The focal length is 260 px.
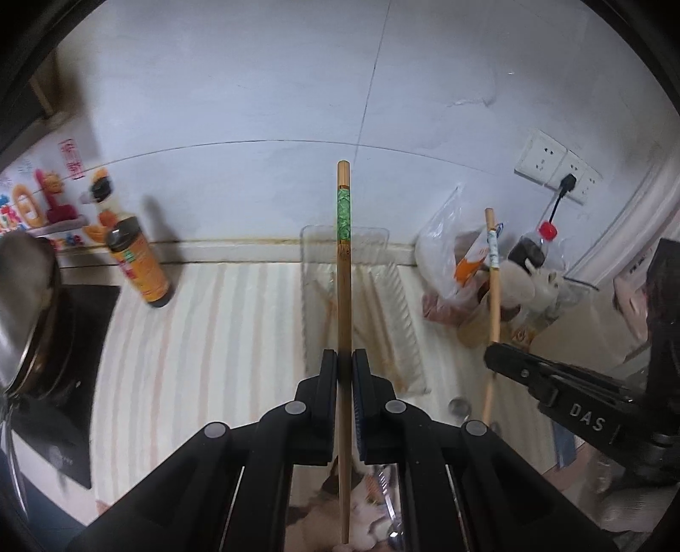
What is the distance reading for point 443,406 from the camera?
0.365m

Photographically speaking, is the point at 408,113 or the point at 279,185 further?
the point at 279,185

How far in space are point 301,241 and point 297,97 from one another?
0.245 metres

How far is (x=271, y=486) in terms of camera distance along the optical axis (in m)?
0.047

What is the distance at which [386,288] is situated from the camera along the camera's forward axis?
472 millimetres

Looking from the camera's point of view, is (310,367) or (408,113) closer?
(408,113)

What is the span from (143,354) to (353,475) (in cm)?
37.0

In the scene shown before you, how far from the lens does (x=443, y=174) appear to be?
0.348 m

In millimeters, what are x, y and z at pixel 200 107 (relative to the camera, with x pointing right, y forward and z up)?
(-172, 225, 219)

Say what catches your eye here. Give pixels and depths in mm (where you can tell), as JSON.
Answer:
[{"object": "green band", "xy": [344, 214]}, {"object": "steel pot", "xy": [26, 314]}, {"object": "sauce bottle", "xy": [140, 263], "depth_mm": 292}]

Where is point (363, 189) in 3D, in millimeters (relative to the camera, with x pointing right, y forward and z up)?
(29, 368, 147)

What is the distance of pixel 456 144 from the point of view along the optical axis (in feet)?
0.994

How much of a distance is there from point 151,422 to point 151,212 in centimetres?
33.6

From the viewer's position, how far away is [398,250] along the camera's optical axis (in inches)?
18.66

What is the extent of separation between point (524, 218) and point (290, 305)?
0.479 meters

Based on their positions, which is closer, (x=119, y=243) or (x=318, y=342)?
(x=119, y=243)

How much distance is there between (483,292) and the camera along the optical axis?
425 mm

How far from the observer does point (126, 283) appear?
382 millimetres
